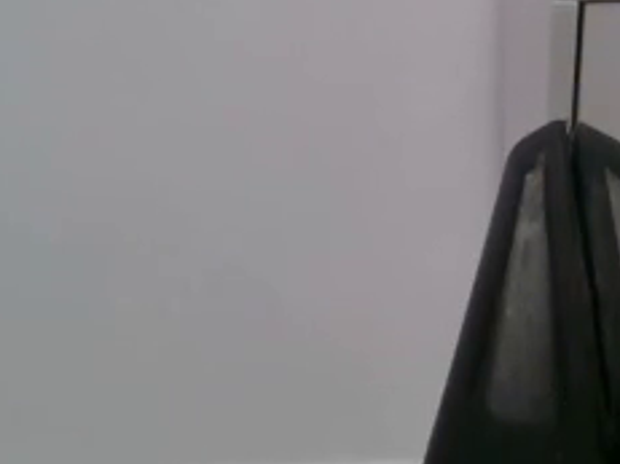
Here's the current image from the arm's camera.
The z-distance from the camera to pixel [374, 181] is 0.74 m.
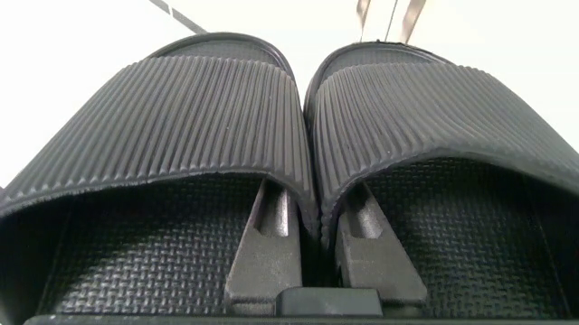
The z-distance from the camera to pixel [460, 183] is 0.11 m.
